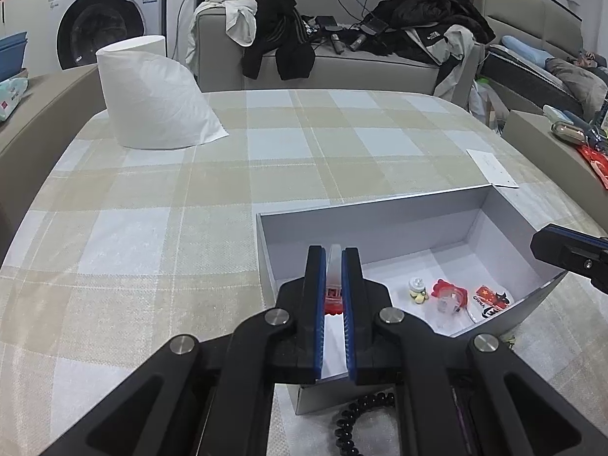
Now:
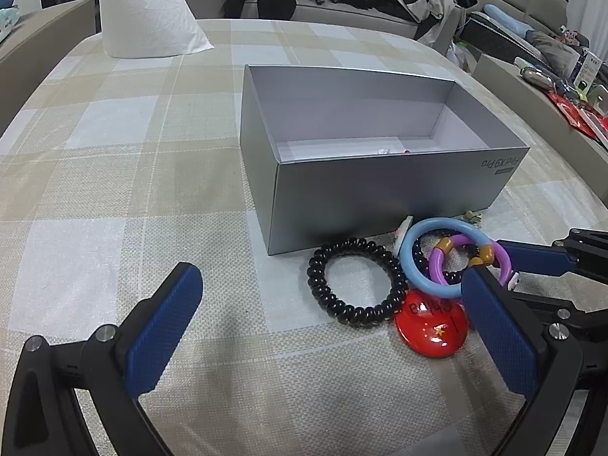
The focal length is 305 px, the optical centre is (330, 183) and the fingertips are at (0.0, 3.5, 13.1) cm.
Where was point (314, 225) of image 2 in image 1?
[341, 392]
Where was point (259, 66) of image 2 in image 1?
[269, 215]
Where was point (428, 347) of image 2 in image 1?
out of view
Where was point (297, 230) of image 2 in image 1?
[324, 394]
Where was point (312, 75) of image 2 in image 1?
[332, 214]
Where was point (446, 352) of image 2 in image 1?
out of view
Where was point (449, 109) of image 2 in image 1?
[485, 215]
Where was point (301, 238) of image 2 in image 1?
[329, 399]
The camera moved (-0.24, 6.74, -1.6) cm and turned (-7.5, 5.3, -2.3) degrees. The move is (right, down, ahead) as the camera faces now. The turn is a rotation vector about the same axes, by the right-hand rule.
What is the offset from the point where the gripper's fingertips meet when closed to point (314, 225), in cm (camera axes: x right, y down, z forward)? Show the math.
In image 1: (341, 392)
Lens distortion: too large to triangulate
Depth ~ 15.1 cm
Right of the camera = (x - centre x) * depth / focal length = (314 - 330) * 15.1 / 305 = -0.8 cm
Down from the camera = (y - centre y) * depth / focal length = (225 - 183) * 15.1 / 305 = 2.1 cm
Offset = (right, down, depth) - fingertips = (-0.8, 2.1, 15.1) - (0.0, 3.5, 13.1) = (-0.8, -1.4, 2.0) cm
If I closed now, would that point be between the fingertips? no
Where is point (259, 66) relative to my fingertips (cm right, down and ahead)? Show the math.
In image 1: (269, 215)
Lens distortion: too large to triangulate
Depth ~ 17.8 cm
Right of the camera ~ -4.5 cm
Down from the camera ~ -7.3 cm
Offset = (right, down, depth) - fingertips = (-4.5, -7.3, 17.8) - (0.0, 3.5, 13.1) = (-4.5, -10.8, 4.7) cm
If I closed now, would that point be between the fingertips? no
